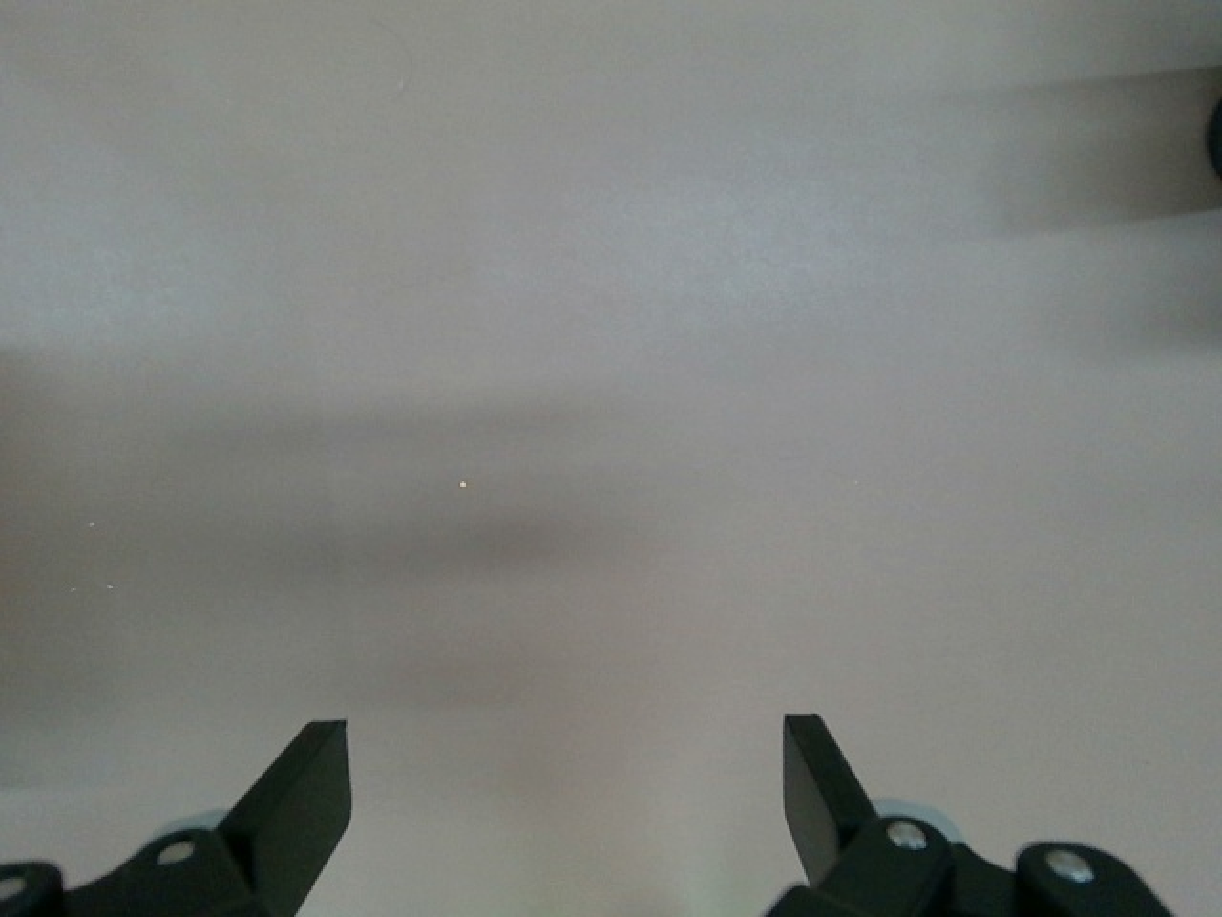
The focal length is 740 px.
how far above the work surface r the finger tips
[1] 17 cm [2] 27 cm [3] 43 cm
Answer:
3
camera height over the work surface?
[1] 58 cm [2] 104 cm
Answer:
1
